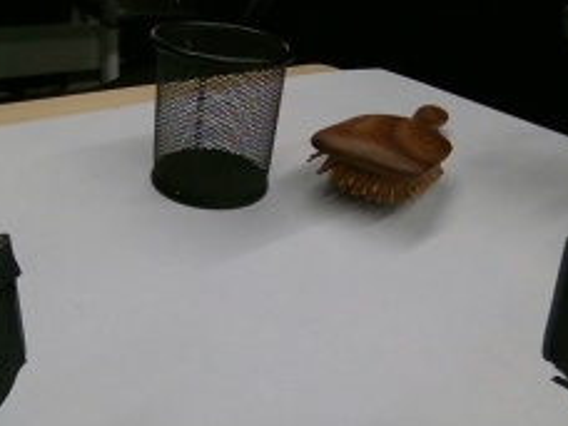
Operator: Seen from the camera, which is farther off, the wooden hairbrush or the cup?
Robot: the wooden hairbrush
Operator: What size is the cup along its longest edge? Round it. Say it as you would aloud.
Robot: thirteen centimetres
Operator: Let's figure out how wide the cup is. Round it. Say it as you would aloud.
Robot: eight centimetres
